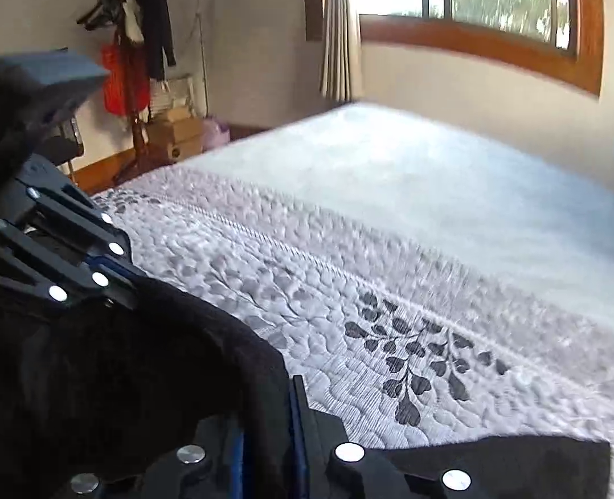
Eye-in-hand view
(1) What distance is the spot at 478,159 from the camera at in cm?
Solution: 93.4cm.
(2) depth check: the spot at 317,421 beyond the quilt at pixel 468,364?
Solution: No.
(3) Is the spot at 240,192 set back farther from the camera than the spot at 432,352?
Solution: Yes.
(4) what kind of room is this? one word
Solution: Bedroom
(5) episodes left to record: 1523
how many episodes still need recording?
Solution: 1523 episodes
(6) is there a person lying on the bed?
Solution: No, nobody is lying on the bed.
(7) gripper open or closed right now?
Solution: The gripper looks open, with its jaws well apart.
